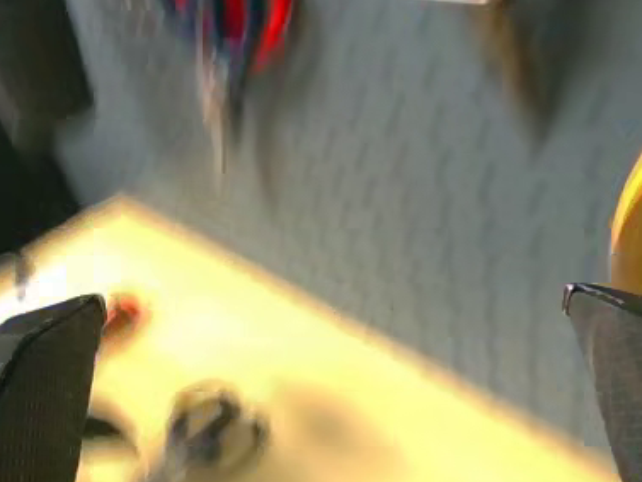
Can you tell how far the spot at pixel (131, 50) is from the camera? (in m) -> 0.463 metres
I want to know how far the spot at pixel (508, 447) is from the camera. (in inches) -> 13.9 inches
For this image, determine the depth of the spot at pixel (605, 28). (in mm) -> 215 millimetres
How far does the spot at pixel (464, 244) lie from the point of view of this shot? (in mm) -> 329 millimetres
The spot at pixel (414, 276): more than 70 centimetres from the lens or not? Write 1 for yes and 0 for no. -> 0
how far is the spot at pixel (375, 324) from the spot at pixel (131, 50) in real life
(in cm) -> 25.4 centimetres
